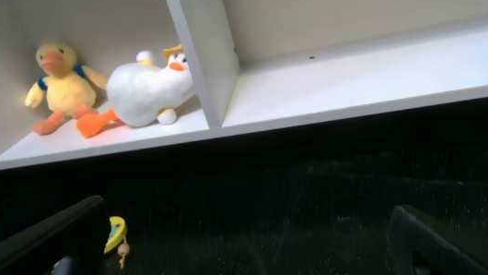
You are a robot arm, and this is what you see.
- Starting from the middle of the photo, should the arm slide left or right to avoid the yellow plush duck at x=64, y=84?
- Right
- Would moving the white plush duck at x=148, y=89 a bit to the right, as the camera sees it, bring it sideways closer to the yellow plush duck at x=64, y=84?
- No
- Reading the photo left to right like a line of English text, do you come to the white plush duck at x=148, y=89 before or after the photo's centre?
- Before
